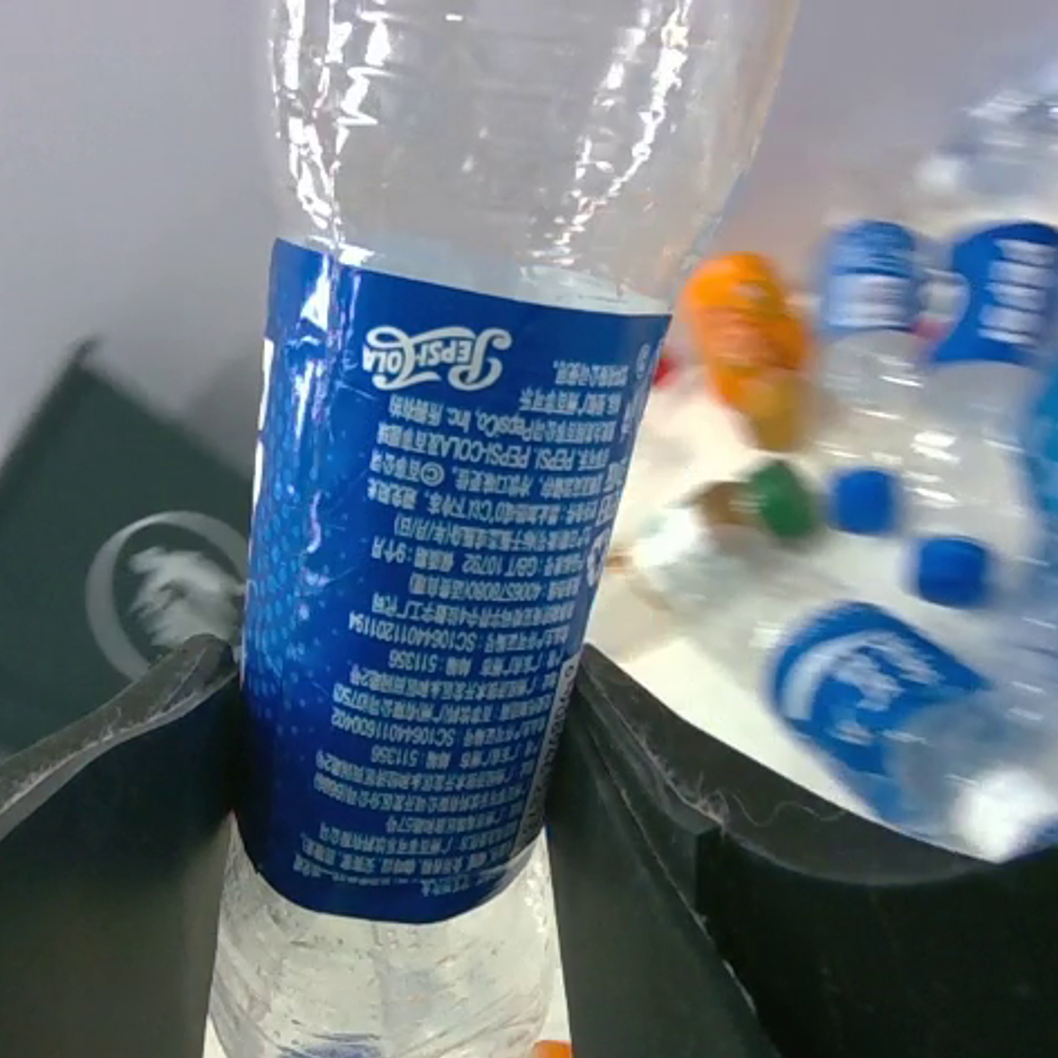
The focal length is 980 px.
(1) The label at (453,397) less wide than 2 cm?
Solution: No.
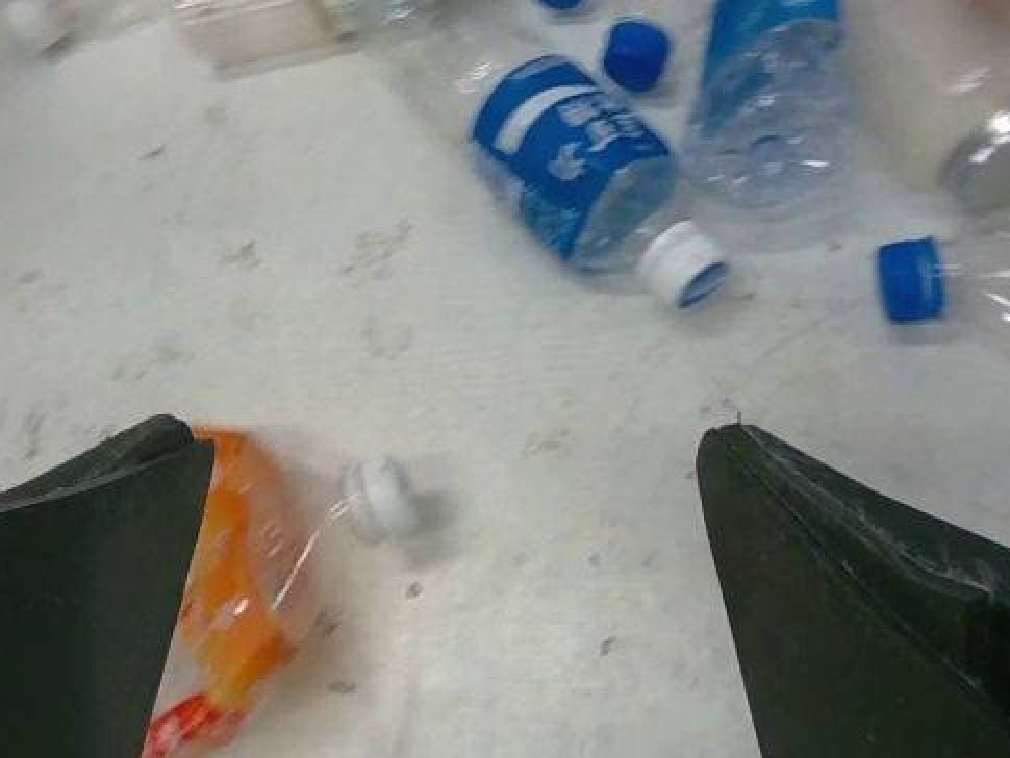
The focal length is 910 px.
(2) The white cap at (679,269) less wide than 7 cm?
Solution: Yes.
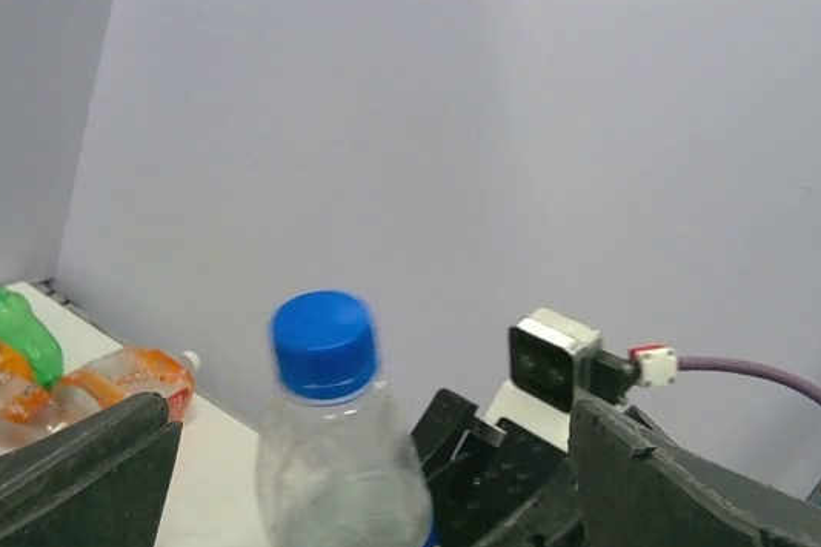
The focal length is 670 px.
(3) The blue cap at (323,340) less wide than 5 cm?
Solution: Yes.
